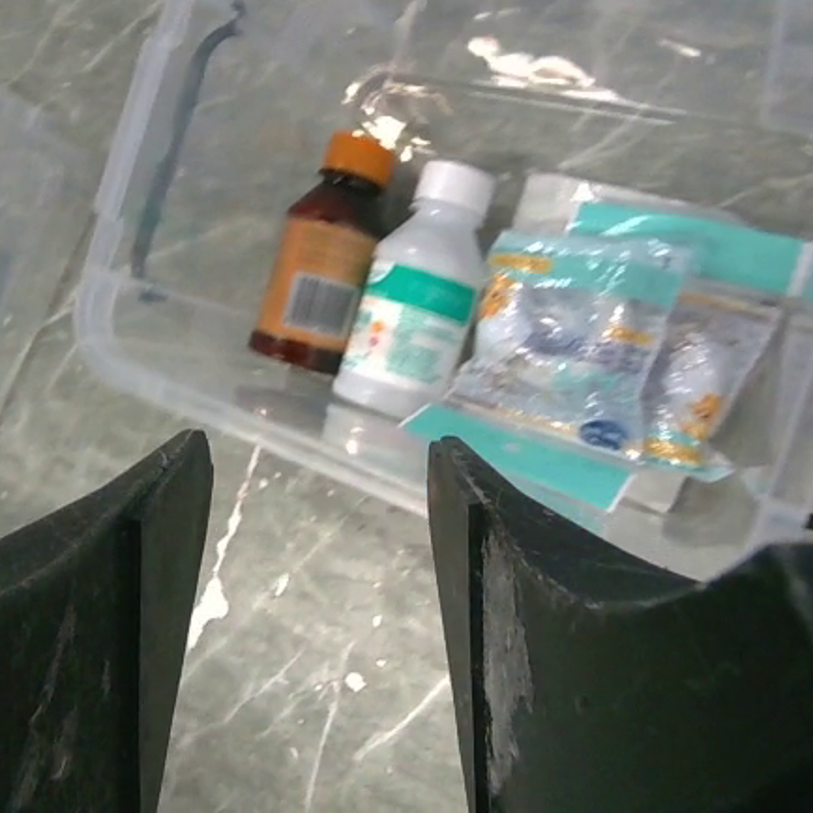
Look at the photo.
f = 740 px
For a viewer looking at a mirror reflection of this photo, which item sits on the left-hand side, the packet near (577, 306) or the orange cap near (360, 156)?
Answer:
The packet
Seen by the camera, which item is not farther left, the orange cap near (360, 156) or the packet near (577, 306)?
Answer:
The packet
